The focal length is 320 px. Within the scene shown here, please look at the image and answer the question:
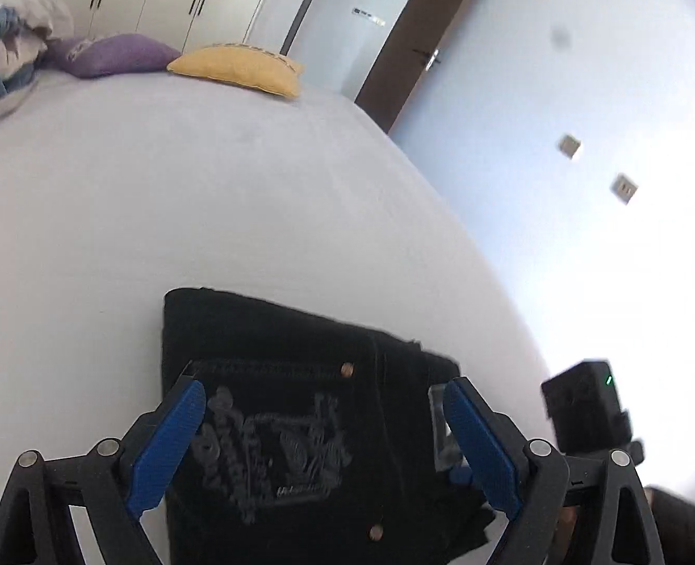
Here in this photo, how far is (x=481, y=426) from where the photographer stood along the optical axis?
8.5 centimetres

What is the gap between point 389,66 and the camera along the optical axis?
2263mm

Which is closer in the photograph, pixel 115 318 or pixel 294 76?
pixel 115 318

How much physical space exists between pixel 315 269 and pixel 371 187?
1.064 ft

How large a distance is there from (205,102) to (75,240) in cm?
57.4

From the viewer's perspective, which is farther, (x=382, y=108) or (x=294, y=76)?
(x=382, y=108)

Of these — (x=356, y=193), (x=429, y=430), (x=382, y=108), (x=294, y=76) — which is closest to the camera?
(x=429, y=430)

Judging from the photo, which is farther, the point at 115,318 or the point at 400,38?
the point at 400,38

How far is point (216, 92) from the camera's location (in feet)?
2.41

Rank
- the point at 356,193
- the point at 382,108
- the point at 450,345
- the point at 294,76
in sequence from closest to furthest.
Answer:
the point at 450,345
the point at 356,193
the point at 294,76
the point at 382,108

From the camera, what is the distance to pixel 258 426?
0.640ft

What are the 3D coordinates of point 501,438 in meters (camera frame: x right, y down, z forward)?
(0.045, 0.044, 0.077)

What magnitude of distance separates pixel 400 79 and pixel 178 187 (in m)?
2.36

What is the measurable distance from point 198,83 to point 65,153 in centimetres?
59.1

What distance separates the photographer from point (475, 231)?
1540 millimetres

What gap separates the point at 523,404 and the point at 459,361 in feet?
0.44

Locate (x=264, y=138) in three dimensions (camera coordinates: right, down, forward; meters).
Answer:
(-0.169, -0.302, 0.609)

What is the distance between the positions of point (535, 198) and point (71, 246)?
5.151ft

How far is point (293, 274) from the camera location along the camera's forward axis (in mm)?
366

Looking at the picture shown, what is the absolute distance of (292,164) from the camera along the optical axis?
0.57m

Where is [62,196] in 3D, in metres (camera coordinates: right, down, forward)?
(-0.346, -0.111, 0.269)

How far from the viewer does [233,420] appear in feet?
0.62

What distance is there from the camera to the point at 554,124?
1.16m
